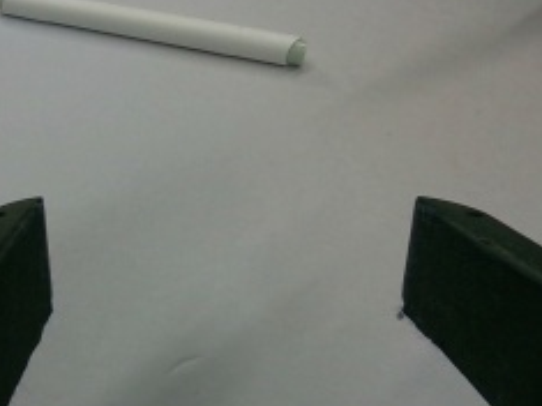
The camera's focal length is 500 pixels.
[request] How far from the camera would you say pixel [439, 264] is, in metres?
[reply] 0.095 metres.
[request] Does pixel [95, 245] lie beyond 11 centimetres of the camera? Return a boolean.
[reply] True
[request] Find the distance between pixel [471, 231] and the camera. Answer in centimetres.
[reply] 8.8 centimetres.
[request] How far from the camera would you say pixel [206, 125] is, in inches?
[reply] 7.7 inches.
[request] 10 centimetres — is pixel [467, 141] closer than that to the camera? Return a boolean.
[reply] False
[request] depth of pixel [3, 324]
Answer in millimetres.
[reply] 71 millimetres.
